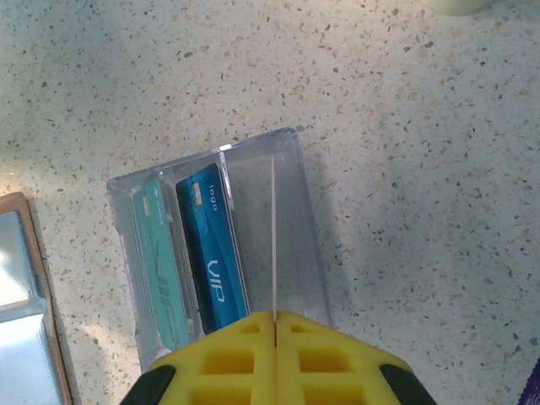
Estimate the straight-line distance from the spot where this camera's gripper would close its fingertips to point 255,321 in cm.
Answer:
1.3

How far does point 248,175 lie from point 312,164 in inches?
1.52

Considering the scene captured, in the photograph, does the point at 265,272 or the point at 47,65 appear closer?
the point at 265,272

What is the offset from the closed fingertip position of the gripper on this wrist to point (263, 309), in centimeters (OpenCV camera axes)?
(-0.6, 2.6, 10.2)

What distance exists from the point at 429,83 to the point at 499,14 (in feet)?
0.16

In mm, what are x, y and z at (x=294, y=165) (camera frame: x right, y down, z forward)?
(13, -23, 194)

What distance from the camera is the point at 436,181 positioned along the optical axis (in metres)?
0.18

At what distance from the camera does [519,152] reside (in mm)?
174

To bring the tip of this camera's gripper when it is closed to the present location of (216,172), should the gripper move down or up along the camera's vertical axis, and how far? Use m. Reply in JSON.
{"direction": "up", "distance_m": 0.049}

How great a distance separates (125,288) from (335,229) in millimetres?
140

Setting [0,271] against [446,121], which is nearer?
[446,121]

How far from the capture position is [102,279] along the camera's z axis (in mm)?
218

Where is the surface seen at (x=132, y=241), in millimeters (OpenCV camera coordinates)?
(-85, 22, 203)

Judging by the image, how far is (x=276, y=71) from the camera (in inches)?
7.74

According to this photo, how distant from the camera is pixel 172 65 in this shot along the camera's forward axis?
208 millimetres

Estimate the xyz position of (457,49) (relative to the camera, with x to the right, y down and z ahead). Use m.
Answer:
(0.102, -0.086, 0.179)

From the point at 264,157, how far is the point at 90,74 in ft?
0.43

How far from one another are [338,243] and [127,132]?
15.1 centimetres

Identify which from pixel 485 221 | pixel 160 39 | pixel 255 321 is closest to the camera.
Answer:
pixel 255 321

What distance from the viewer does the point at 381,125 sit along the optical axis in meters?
0.19

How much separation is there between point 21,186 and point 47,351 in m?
0.11

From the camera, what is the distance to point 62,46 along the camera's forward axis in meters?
0.22

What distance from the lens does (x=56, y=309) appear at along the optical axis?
224 millimetres

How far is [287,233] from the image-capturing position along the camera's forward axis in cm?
19.5

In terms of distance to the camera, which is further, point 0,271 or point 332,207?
point 0,271

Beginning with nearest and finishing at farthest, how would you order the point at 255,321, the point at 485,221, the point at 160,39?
1. the point at 255,321
2. the point at 485,221
3. the point at 160,39

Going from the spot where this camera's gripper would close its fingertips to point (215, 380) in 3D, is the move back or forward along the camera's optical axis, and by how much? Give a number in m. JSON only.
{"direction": "back", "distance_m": 0.035}
